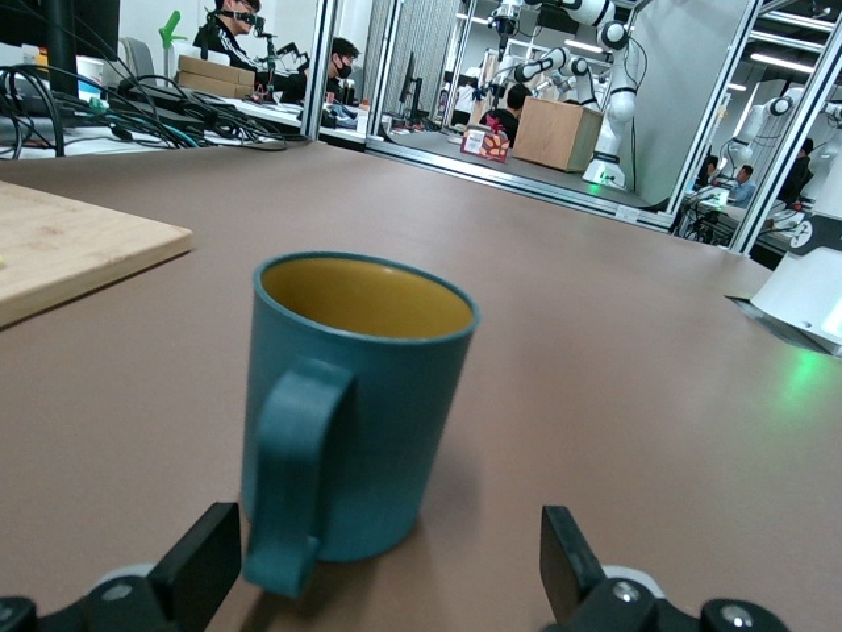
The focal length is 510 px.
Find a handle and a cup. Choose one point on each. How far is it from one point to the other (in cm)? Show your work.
Handle: pixel (299, 411), depth ≈ 13.8 cm
Cup: pixel (361, 339), depth ≈ 15.0 cm
Offset across the image ≈ 2.5 cm
Depth offset = 15.0 - 13.8 = 1.2 cm
Straight-line distance = sqrt(offset across the image^2 + depth offset^2) = sqrt(2.5^2 + 1.2^2) = 2.8 cm
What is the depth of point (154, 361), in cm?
27.7
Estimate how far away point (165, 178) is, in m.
0.650
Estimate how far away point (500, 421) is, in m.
0.302
